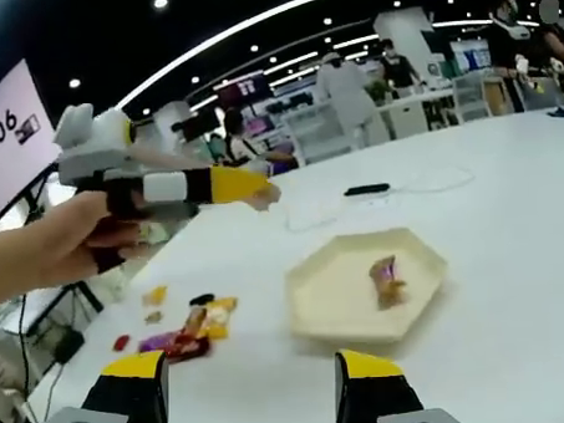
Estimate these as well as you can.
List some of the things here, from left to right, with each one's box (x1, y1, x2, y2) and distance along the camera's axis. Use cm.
1. yellow wrapped candy: [142, 286, 168, 307], 52.3 cm
2. yellow wrapped candy: [198, 297, 238, 340], 36.3 cm
3. white cable: [284, 165, 476, 234], 50.6 cm
4. cream octagonal plate: [286, 228, 447, 342], 33.6 cm

